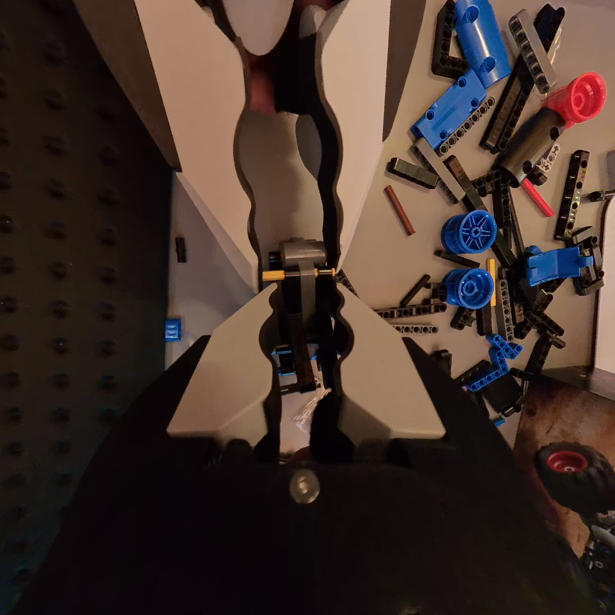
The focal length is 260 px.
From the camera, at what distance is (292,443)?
0.20 m

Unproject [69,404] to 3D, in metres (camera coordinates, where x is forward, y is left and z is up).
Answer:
(0.152, 0.141, -0.057)

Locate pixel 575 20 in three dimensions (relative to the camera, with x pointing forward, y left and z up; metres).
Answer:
(0.193, -0.201, 0.216)

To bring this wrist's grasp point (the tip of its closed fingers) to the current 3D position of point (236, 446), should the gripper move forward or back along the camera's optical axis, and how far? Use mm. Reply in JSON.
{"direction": "back", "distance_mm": 94}

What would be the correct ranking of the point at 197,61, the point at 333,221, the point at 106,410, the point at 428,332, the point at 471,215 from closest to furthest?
1. the point at 197,61
2. the point at 333,221
3. the point at 106,410
4. the point at 471,215
5. the point at 428,332

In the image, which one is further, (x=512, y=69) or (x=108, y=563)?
(x=512, y=69)

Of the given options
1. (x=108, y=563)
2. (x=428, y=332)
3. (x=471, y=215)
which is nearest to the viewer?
(x=108, y=563)

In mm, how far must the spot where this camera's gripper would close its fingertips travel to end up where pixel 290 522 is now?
120

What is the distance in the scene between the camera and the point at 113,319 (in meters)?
0.15

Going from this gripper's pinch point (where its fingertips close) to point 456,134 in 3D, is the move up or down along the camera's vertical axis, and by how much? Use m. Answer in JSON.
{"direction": "up", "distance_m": 0.108}

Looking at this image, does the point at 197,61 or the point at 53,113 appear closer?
the point at 197,61

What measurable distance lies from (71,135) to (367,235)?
0.590 feet

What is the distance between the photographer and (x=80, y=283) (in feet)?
0.47

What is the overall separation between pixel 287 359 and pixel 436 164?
172 mm

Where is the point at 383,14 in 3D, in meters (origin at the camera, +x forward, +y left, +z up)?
(0.081, -0.024, 0.092)

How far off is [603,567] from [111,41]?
0.38 metres

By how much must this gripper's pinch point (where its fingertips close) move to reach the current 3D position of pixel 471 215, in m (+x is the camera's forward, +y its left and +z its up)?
(0.030, -0.115, 0.050)

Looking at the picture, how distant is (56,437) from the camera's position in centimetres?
15.3

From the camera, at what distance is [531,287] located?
21.2 centimetres

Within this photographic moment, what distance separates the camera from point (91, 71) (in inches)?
5.16

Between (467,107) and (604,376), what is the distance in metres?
0.25

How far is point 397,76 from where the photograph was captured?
3.63 inches

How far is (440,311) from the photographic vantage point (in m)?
0.20

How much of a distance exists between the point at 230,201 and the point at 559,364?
0.32 metres

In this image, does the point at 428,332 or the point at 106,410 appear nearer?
the point at 106,410

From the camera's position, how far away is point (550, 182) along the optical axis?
0.694 ft
